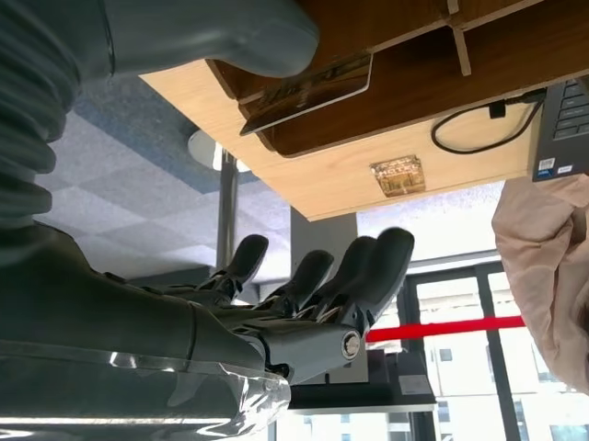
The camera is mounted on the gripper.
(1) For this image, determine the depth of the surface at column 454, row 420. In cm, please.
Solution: 295.4 cm
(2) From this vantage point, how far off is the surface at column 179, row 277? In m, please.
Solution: 3.411 m
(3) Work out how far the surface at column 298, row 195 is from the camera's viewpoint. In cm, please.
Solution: 54.7 cm
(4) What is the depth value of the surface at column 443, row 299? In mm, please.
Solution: 3319 mm
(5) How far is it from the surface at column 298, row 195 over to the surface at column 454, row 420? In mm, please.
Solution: 3130 mm
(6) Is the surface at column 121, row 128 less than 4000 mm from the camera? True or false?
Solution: true
